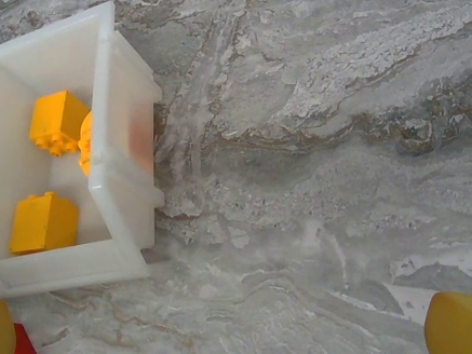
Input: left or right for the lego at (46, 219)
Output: left
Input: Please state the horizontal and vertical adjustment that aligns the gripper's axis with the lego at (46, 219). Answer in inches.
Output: left: 4.6, down: 3.6
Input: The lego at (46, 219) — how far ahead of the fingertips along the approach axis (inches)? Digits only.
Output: 6.9
